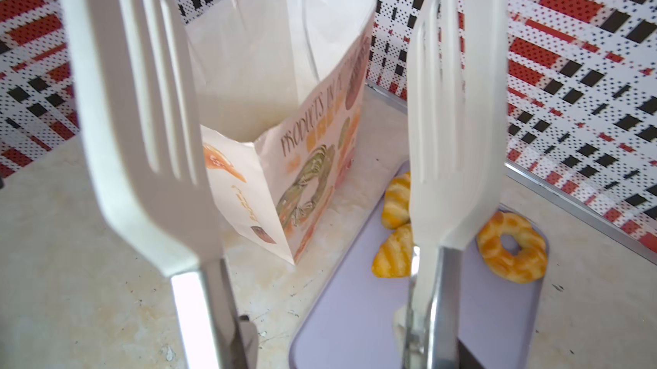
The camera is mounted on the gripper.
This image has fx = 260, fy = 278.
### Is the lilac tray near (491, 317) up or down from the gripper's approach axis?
Down.

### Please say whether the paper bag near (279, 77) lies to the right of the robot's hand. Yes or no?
No.

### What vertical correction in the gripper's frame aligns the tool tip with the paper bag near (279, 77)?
4.8 cm up.

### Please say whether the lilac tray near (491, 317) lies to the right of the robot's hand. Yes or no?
Yes.

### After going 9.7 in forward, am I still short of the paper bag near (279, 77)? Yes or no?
Yes.

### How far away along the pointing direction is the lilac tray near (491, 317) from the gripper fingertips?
18.3 cm.

